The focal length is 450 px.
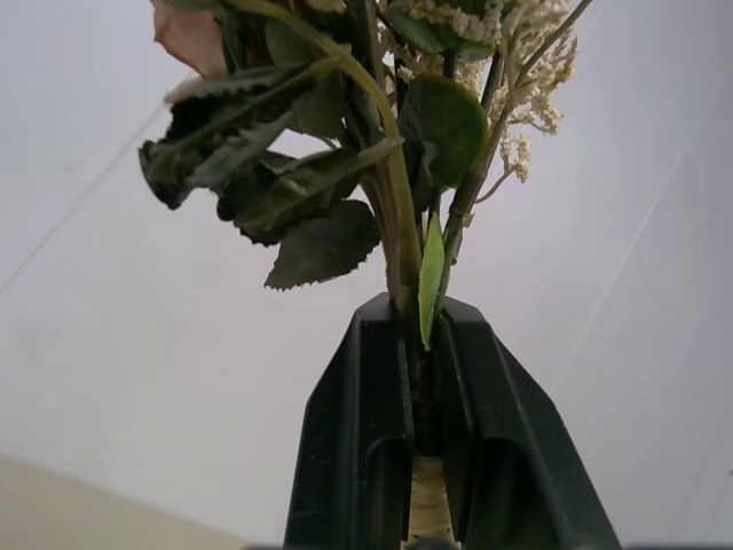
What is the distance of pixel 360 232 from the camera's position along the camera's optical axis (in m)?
0.088

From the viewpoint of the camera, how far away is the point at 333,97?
8.2 cm

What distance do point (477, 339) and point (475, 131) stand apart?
0.038m

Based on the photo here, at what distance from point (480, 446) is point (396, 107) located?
62 millimetres

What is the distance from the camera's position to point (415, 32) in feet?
0.277

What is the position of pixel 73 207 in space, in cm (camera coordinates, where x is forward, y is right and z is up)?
(48.3, -31.9, 7.5)

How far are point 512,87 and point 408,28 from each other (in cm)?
2.5

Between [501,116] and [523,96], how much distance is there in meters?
0.012

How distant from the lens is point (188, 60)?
0.274ft

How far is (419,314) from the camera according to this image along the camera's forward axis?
7.9cm

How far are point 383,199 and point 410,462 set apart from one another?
0.043 meters

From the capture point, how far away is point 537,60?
0.098 meters

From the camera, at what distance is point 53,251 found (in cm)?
48.1

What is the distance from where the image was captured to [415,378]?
79mm

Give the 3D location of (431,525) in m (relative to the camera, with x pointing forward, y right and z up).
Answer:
(0.080, 0.011, -0.045)

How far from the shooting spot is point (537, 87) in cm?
10.1

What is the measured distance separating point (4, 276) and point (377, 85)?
0.553 m

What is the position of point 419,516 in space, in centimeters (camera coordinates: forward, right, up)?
(8.0, 0.9, -4.3)
